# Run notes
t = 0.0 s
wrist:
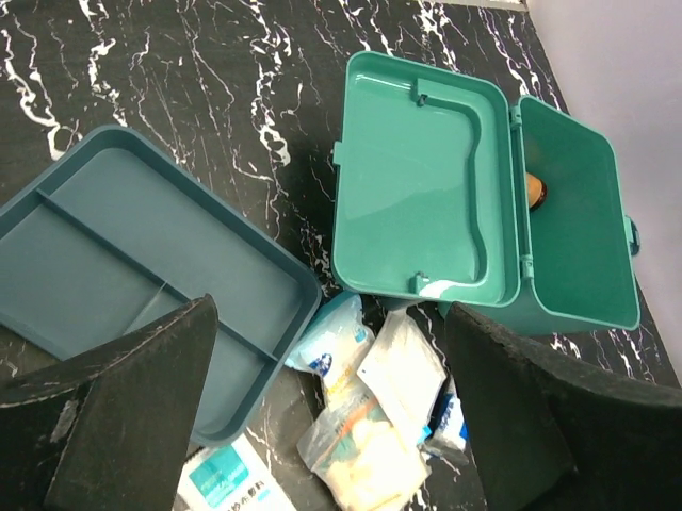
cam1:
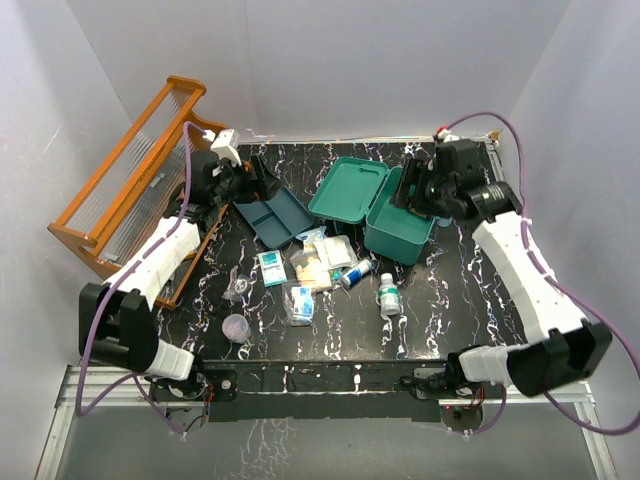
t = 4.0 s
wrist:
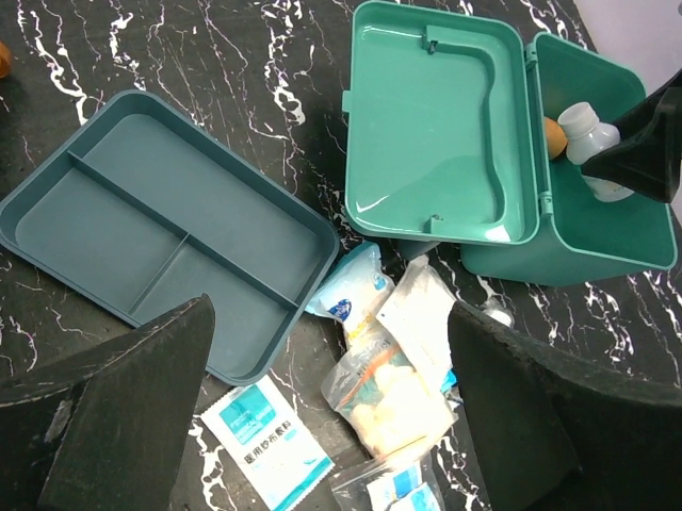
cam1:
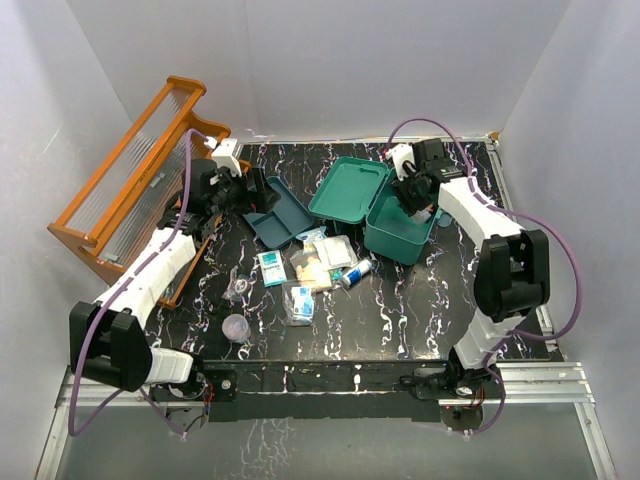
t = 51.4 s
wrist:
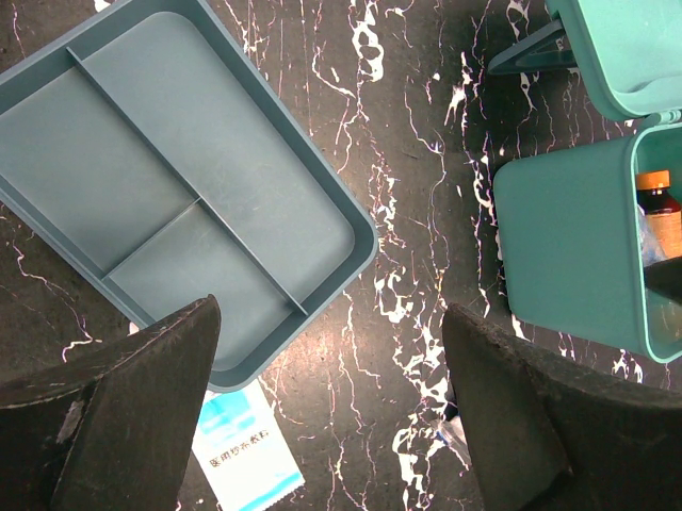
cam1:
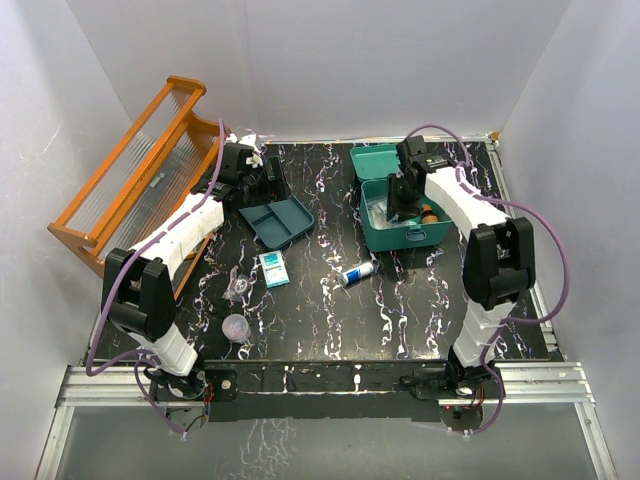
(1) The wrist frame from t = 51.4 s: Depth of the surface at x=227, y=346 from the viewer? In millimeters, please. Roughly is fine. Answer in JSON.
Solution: {"estimate_mm": 286}
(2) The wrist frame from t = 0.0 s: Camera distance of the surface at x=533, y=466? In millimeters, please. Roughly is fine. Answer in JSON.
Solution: {"estimate_mm": 83}
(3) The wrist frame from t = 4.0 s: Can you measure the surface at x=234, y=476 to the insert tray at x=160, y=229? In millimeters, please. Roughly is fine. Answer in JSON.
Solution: {"estimate_mm": 200}
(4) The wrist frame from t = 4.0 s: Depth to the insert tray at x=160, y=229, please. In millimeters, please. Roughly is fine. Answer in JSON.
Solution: {"estimate_mm": 334}
